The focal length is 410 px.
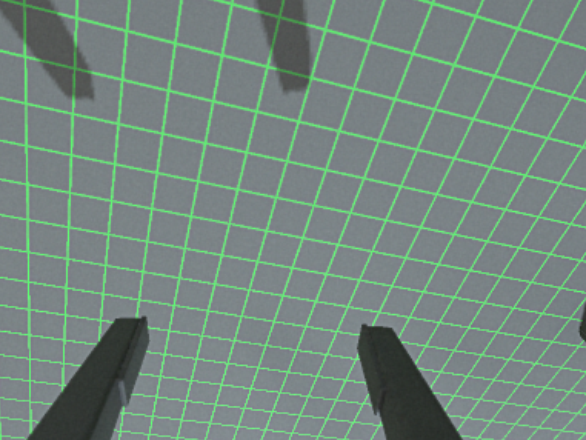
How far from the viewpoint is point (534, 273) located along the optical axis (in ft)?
0.592

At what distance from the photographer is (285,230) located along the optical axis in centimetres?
15.7

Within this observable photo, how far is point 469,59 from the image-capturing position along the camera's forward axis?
134mm

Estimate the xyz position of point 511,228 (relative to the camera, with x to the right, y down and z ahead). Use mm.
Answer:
(85, 3, 168)

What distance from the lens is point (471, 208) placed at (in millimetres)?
161

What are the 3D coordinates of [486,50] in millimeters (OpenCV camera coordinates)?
(60, -54, 133)

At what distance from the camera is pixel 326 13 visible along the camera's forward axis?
0.122 meters

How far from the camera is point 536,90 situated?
0.142m

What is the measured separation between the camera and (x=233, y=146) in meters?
0.138

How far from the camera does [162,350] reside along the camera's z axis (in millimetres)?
180

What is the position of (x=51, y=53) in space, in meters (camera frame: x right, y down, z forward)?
(-0.073, -0.051, 0.117)

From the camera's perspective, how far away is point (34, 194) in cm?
13.8
